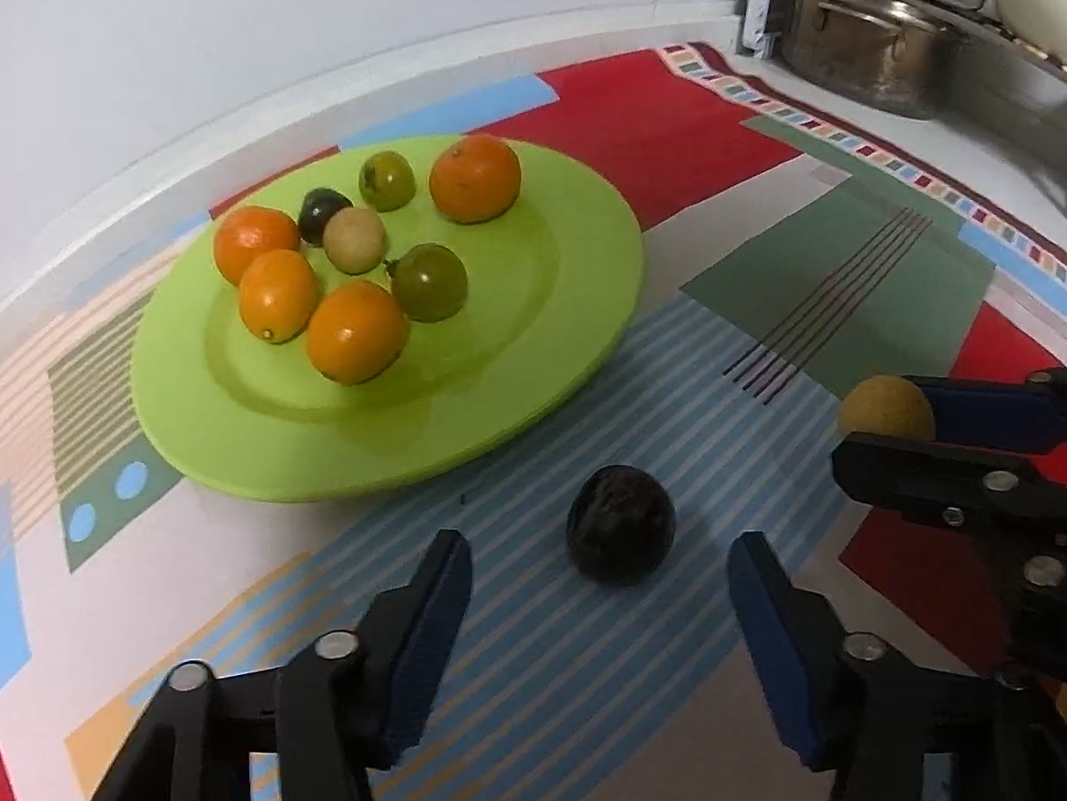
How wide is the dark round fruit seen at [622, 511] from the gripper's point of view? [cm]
2.6 centimeters.
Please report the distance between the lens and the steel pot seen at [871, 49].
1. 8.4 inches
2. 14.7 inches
2
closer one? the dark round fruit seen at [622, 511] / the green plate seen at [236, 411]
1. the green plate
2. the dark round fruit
2
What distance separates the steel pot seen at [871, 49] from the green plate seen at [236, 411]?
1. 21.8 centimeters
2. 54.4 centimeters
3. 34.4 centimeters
2
